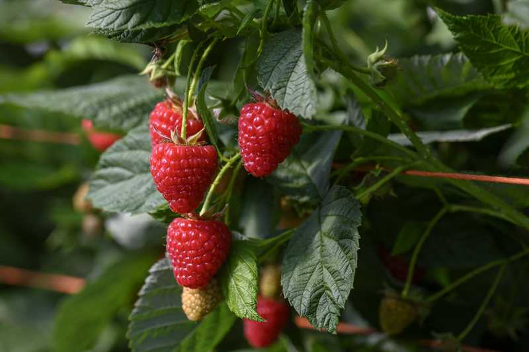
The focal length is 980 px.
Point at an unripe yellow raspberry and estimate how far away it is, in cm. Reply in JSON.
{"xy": [201, 300], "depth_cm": 34.8}
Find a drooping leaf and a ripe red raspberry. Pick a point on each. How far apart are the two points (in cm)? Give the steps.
Drooping leaf: pixel (323, 260), depth ≈ 33.5 cm
Ripe red raspberry: pixel (266, 137), depth ≈ 32.2 cm
Offset across the image ≈ 4.6 cm
Depth offset = 33.5 - 32.2 = 1.3 cm
Straight-line distance = √(offset across the image² + depth offset²) = √(4.6² + 1.3²) = 4.8 cm
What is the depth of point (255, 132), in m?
0.323
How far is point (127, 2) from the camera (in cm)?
31.5
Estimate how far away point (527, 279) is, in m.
0.437
